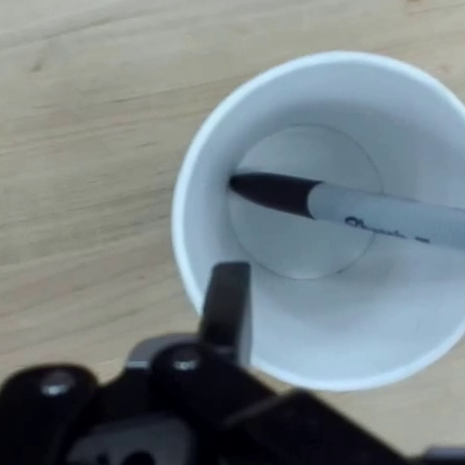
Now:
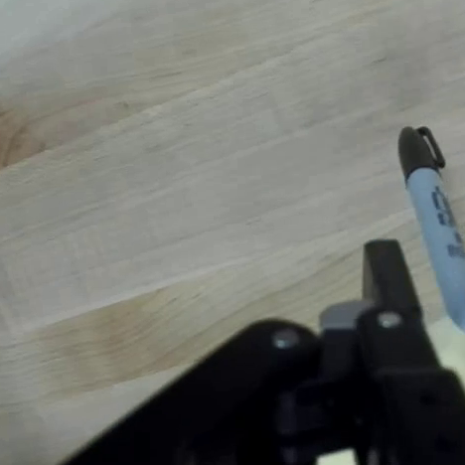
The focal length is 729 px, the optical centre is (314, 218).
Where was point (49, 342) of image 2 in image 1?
out of view
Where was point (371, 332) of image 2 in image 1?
on the gripper
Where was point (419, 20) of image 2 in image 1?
out of view
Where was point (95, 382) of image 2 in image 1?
out of view
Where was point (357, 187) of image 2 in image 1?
out of view
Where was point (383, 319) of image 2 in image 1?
on the gripper
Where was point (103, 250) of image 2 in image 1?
out of view
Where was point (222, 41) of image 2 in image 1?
out of view
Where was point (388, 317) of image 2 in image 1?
on the gripper
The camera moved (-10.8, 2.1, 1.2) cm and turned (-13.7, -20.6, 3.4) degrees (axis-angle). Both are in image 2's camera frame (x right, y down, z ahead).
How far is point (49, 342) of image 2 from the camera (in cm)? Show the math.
In image 1: out of view, so can't triangulate
Depth ≈ 39.1 cm
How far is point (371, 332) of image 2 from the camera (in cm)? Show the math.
In image 1: it moves with the camera, so can't triangulate
Depth ≈ 12.4 cm
